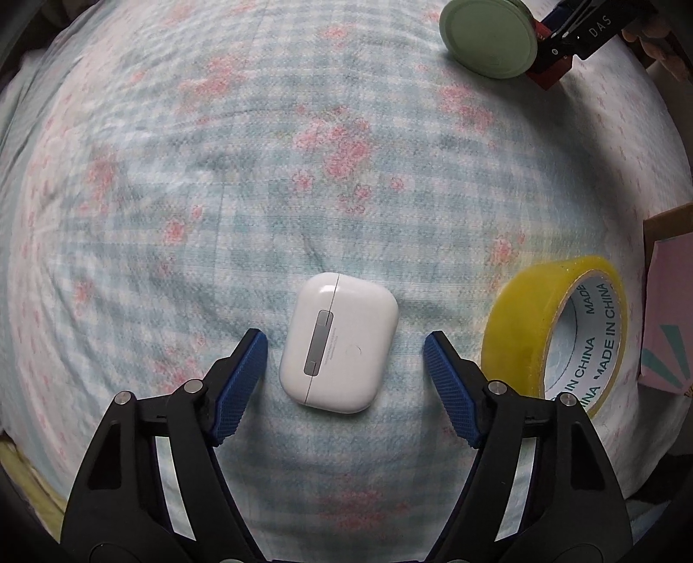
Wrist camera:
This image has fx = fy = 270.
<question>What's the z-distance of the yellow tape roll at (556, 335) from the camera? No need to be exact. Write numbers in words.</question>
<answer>Twelve centimetres</answer>
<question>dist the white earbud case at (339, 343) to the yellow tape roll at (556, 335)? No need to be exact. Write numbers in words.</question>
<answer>Thirteen centimetres</answer>
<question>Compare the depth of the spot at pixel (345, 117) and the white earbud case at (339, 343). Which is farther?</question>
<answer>The spot at pixel (345, 117)</answer>
